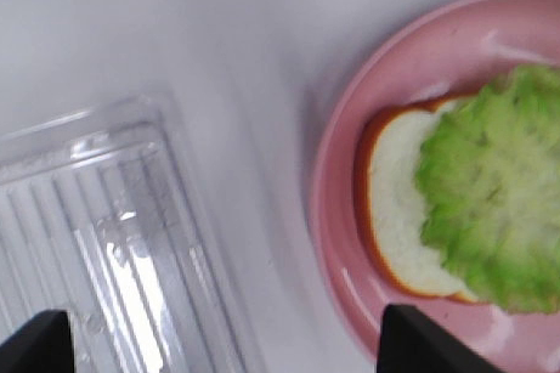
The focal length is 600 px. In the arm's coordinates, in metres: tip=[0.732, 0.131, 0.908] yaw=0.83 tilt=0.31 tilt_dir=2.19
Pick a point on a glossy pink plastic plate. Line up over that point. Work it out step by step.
Glossy pink plastic plate: at (473, 39)
Spot straight below the gripper: (192, 233)
Error right in the picture ≈ 0.135 m
Error up in the picture ≈ 0.097 m
Picture right, in the arm's axes = (cos(yaw), sin(yaw)) = (cos(0.83), sin(0.83)) = (0.675, 0.738)
Picture up, in the arm's axes = (-sin(yaw), cos(yaw)) = (-0.738, 0.675)
Move = error right · picture right + error up · picture up = 0.135 · (0.675, 0.738) + 0.097 · (-0.738, 0.675) = (0.020, 0.165) m
Target = tip + move = (0.732, 0.131) + (0.020, 0.165) = (0.752, 0.296) m
Length of the move = √(0.020² + 0.165²) = 0.166 m
Lined up before the move (within 0.02 m)? 0.166 ≥ 0.02, so no
